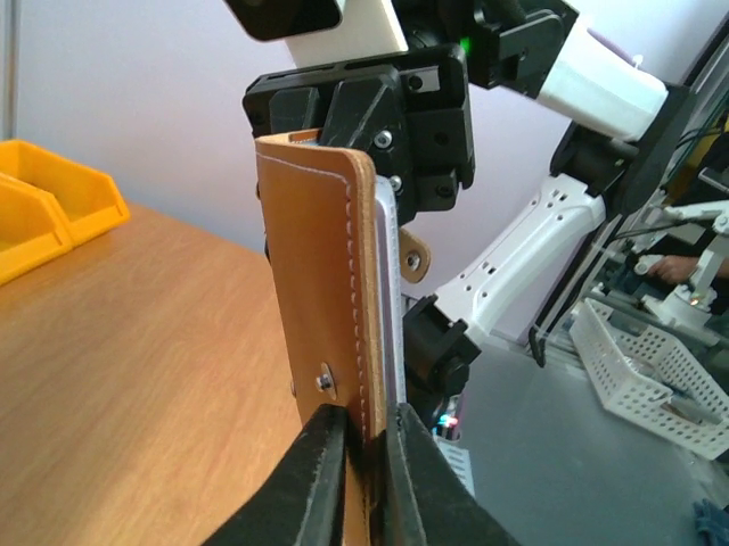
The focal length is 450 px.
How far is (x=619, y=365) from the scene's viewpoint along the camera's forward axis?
723 mm

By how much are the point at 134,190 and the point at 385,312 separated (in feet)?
2.694

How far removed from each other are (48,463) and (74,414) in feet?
0.161

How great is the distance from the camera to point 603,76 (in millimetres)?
335

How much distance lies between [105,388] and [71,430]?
0.053 meters

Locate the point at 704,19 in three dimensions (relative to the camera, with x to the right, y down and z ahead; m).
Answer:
(0.464, -0.338, 0.599)

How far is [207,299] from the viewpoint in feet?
1.975

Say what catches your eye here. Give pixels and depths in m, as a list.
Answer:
- metal stud [326, 381]: 0.098 m

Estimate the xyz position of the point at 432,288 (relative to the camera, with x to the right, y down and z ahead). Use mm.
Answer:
(130, 34, 816)

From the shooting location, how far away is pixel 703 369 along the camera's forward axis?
814 mm

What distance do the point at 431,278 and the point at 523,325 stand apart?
19.4 centimetres

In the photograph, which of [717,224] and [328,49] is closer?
[328,49]

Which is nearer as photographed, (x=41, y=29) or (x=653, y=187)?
(x=653, y=187)

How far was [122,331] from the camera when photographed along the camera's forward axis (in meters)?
0.495

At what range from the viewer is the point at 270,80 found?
0.197 m

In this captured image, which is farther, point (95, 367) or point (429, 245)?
point (429, 245)

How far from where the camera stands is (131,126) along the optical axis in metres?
0.741

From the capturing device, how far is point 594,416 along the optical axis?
0.707 m
